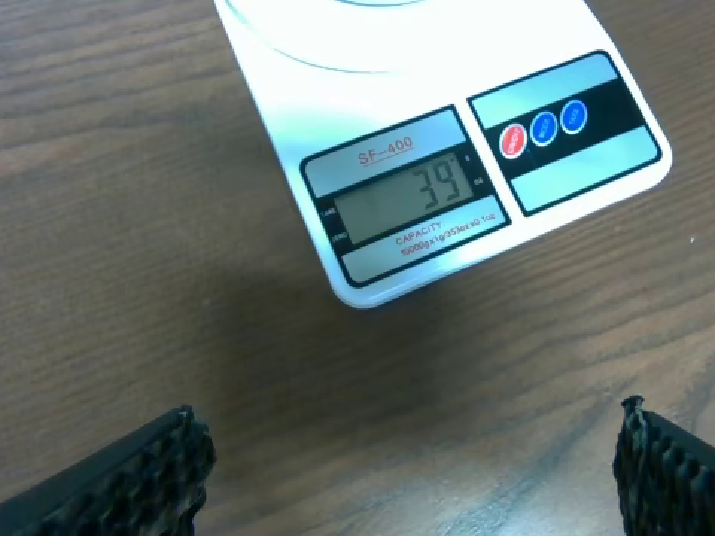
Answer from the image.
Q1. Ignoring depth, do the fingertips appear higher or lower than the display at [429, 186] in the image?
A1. Lower.

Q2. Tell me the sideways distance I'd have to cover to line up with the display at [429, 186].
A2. 7 mm to the right.

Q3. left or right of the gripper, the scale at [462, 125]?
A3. Right.

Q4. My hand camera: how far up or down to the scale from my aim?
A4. 38 mm up.

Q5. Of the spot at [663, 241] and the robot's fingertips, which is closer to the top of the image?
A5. The spot at [663, 241].

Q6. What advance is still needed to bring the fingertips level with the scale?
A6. 132 mm.

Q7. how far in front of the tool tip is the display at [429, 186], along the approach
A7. 115 mm.

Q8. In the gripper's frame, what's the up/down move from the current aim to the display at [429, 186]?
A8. 17 mm up.

